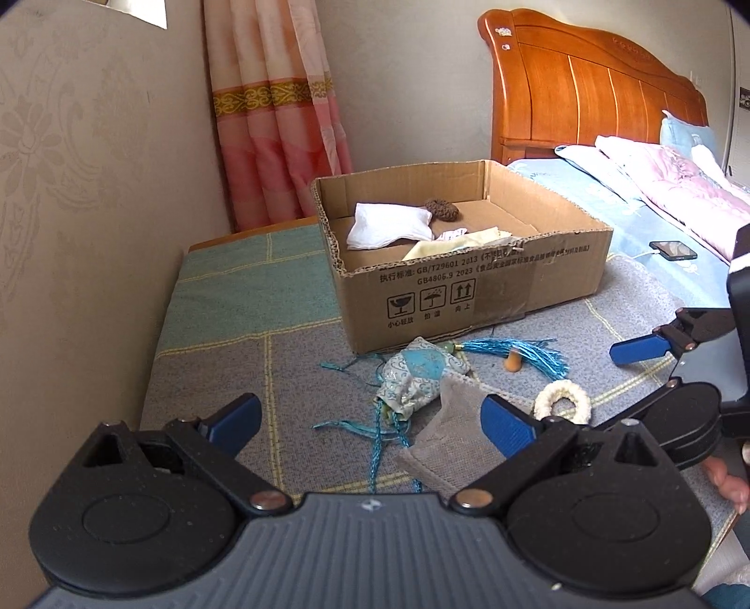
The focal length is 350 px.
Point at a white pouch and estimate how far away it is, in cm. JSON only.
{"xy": [387, 225], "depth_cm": 38.2}
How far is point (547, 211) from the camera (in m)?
0.345
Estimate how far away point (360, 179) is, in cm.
42.1
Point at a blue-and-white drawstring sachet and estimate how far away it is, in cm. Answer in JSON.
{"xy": [417, 375], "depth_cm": 22.4}
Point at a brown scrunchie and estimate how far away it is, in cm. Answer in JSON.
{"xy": [443, 209], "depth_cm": 40.4}
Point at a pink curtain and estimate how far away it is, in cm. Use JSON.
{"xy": [277, 117], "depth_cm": 69.1}
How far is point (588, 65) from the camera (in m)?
0.941
